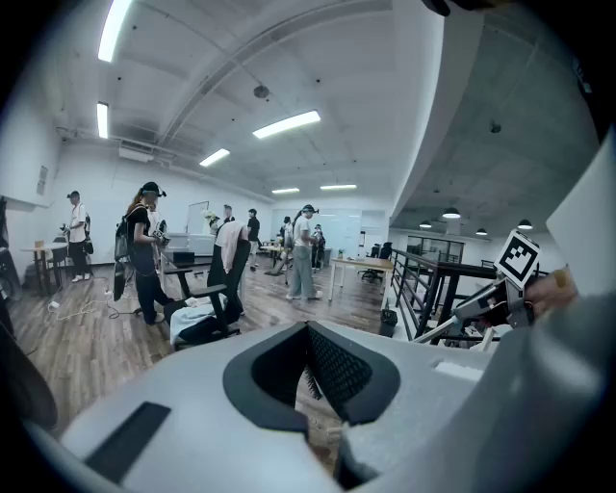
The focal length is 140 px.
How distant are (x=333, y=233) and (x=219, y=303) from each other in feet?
17.255

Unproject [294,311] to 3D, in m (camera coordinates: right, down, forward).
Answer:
(-0.185, 0.937, 2.027)

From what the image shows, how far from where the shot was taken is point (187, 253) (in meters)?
1.193

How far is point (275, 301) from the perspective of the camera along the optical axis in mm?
2280

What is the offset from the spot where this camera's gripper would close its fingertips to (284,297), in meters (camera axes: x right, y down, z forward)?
(-0.405, 0.830, 2.397)

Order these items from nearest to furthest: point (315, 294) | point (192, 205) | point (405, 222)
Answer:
1. point (315, 294)
2. point (192, 205)
3. point (405, 222)

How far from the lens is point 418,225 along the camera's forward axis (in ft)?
19.528

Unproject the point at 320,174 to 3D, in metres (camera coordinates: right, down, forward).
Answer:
(0.523, -2.867, 5.368)

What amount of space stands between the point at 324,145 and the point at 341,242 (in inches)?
135.66

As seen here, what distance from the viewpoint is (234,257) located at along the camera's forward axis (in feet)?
3.688

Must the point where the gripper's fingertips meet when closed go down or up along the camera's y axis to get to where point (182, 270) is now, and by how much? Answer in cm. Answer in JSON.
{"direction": "down", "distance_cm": 14.2}

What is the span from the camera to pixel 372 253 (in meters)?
5.954

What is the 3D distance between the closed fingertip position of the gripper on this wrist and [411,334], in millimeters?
1787

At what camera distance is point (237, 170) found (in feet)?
15.928

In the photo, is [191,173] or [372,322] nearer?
[372,322]

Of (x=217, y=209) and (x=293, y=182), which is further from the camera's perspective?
(x=293, y=182)

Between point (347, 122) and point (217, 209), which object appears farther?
point (217, 209)

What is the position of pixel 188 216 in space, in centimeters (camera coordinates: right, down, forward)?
(-340.5, -90.5, 347.2)

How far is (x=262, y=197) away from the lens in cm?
623.3

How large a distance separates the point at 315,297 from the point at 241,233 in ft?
6.064

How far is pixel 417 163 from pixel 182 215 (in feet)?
18.696

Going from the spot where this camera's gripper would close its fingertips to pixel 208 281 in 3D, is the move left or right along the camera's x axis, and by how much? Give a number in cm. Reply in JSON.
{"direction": "left", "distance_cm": 94.0}

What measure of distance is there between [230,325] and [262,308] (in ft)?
1.905

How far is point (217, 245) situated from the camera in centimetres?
126.7

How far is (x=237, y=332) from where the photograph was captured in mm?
1302

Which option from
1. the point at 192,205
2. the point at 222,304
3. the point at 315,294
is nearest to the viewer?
the point at 222,304

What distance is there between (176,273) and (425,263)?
216.8 cm
